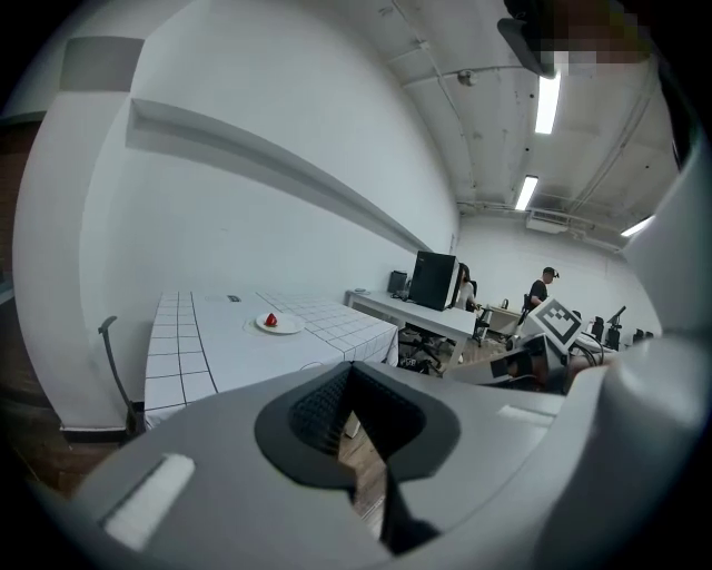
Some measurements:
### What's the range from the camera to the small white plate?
That's 1.6 ft.

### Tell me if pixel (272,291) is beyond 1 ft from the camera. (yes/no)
yes

